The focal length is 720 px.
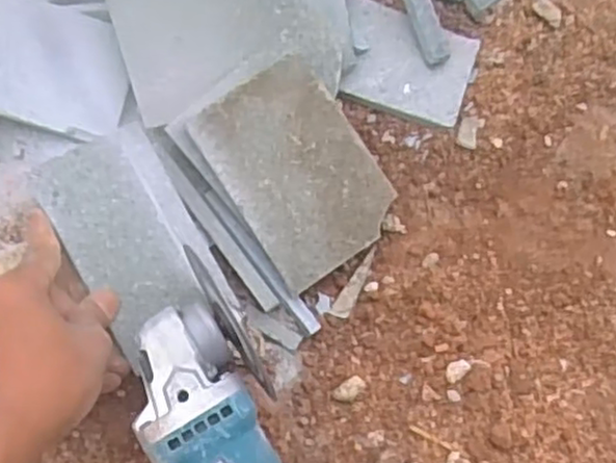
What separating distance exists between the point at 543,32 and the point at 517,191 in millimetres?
146

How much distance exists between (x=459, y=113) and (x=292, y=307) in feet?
0.686

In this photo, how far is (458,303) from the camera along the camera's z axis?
0.551 m

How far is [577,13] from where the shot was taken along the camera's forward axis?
2.093 ft

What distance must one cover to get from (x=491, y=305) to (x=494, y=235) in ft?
0.187

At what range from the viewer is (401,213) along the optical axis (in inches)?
22.85

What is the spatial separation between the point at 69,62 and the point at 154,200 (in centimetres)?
14.7

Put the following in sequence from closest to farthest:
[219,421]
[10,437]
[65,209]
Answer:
1. [10,437]
2. [219,421]
3. [65,209]

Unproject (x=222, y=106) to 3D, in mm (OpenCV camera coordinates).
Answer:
(-63, -92, 532)

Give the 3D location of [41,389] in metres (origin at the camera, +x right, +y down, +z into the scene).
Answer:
(-0.136, 0.081, 0.363)

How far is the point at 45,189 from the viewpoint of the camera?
46.7 cm

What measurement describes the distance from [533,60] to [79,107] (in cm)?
37.2

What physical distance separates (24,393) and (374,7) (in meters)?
0.416

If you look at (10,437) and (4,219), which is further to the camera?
(4,219)

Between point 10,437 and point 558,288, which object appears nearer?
point 10,437

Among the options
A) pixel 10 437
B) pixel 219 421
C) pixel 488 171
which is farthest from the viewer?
pixel 488 171

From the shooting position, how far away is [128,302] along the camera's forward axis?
0.468 metres

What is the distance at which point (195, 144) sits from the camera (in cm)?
53.2

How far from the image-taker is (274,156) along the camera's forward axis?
0.533 meters

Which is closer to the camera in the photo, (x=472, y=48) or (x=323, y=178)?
(x=323, y=178)

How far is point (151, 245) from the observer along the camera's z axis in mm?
480

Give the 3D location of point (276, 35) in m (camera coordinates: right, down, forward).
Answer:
(-0.024, -0.149, 0.554)

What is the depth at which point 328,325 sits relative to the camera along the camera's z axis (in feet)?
1.803
